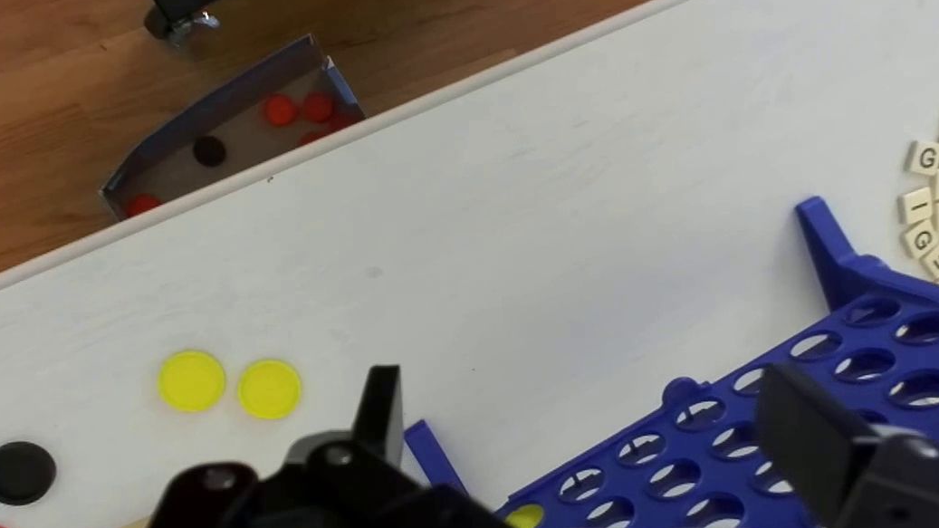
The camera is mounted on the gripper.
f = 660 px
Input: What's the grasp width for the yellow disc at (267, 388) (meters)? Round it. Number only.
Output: 0.03
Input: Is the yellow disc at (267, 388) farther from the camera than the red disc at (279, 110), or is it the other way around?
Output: red disc
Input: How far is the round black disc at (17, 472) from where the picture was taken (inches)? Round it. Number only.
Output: 13
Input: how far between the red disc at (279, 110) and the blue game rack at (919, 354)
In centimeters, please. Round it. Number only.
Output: 61
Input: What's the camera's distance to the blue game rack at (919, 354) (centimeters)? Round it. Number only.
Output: 29
